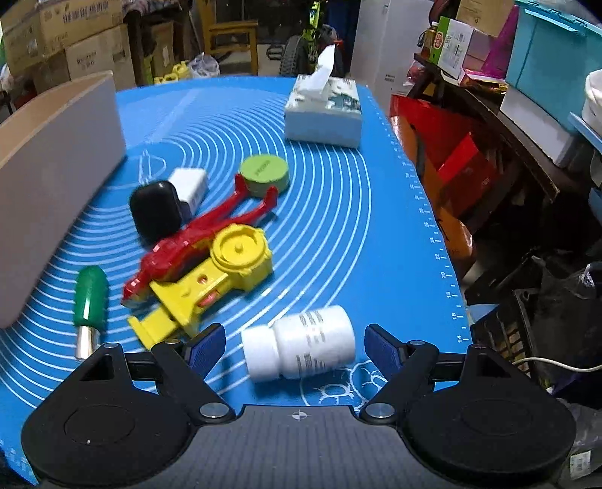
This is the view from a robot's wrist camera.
farther item, pixel x=525, y=330 vs the white bottle seen at x=301, y=348: Pixel x=525, y=330
distant one of pixel x=246, y=298, pixel x=403, y=64: Pixel x=403, y=64
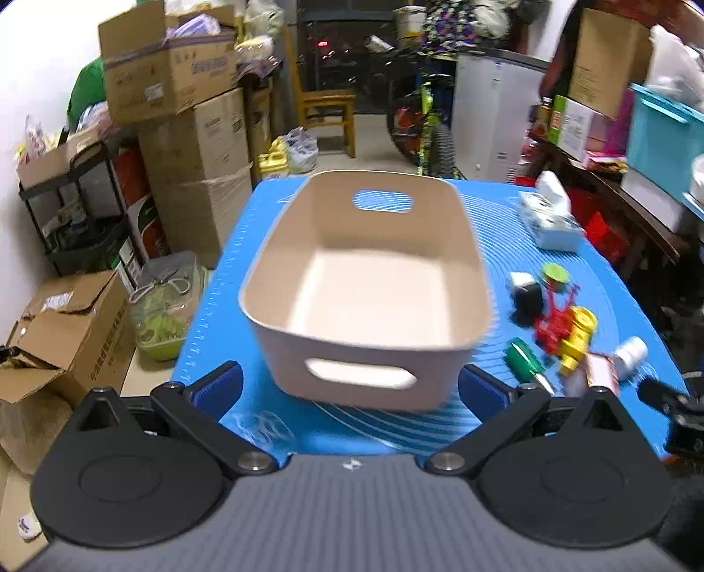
farther item, the beige plastic bin seen at x=370, y=282 vs pixel x=143, y=360: Pixel x=143, y=360
distant one of the blue mat seen at x=506, y=247, pixel x=304, y=23: Pixel x=304, y=23
